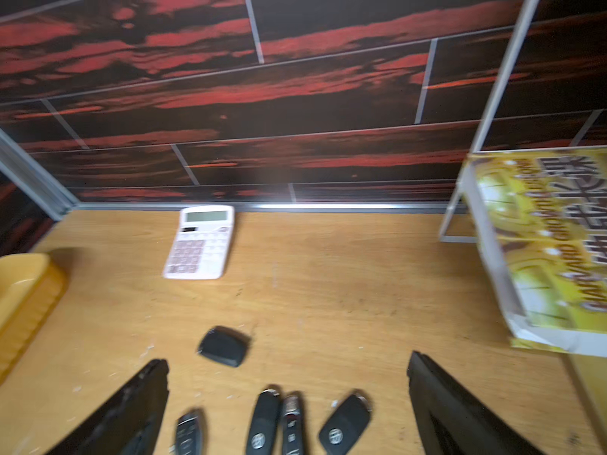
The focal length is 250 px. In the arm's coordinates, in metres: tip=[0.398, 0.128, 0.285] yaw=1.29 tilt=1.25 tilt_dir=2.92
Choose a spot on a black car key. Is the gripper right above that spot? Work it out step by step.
Black car key: pixel (342, 430)
Spot straight below the gripper: below the image
Offset right in the image ≈ 0.019 m
Offset up in the image ≈ 0.019 m
Image right, in the arm's axes = (cos(yaw), sin(yaw)) = (cos(1.29), sin(1.29)) = (0.277, 0.961)
Image up, in the arm's axes = (-sin(yaw), cos(yaw)) = (-0.961, 0.277)
Move = offset right * image right + offset up * image up = 0.019 * (0.277, 0.961) + 0.019 * (-0.961, 0.277) = (-0.013, 0.024) m
Target = tip + move = (0.398, 0.128) + (-0.013, 0.024) = (0.385, 0.152) m
Length of the move = sqrt((-0.013)^2 + 0.024^2) = 0.027 m
Lined up (within 0.02 m)? 0.027 >= 0.02, so no
